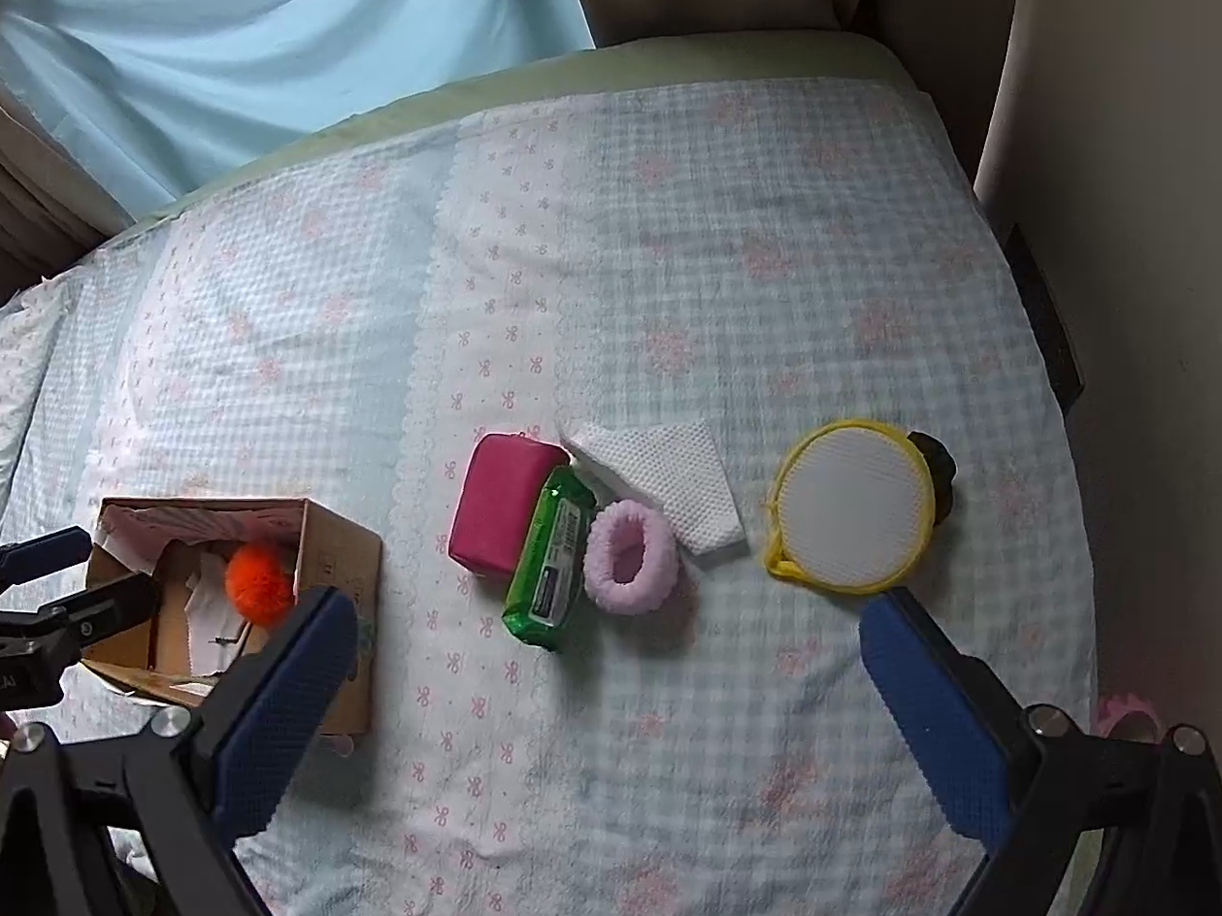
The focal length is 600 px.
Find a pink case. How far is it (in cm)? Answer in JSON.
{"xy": [509, 467], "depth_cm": 42.1}
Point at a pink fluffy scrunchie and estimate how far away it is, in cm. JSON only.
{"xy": [628, 564], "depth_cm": 37.4}
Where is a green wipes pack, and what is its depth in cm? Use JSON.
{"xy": [546, 585], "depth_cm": 35.8}
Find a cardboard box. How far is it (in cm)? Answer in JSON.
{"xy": [143, 533], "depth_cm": 48.4}
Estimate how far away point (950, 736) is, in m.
0.075
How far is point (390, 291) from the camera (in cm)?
57.8
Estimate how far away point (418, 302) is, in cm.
56.1
